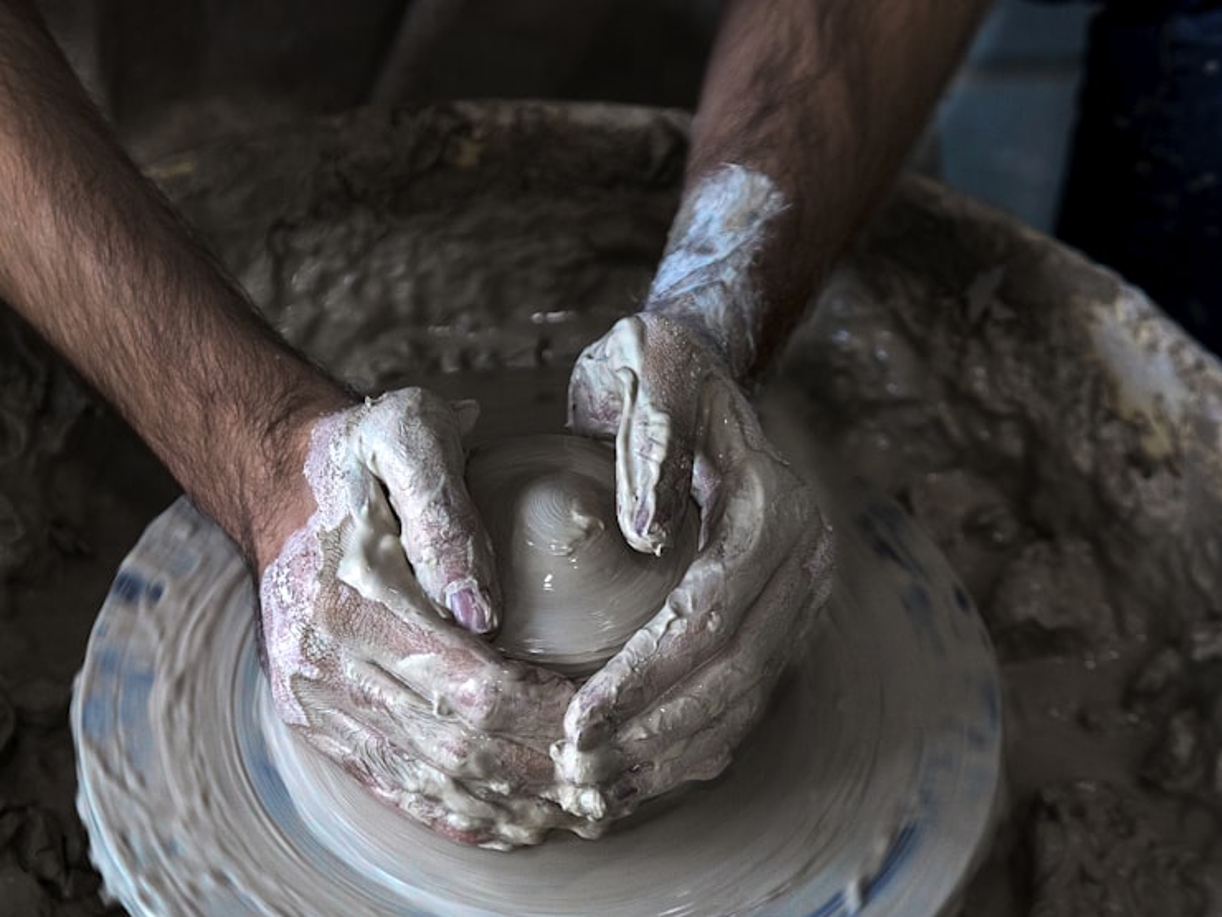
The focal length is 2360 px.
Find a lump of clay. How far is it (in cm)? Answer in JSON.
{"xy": [567, 552], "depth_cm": 83.5}
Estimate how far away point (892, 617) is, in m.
0.976
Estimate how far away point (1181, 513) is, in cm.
106.1
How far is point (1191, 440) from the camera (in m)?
1.046
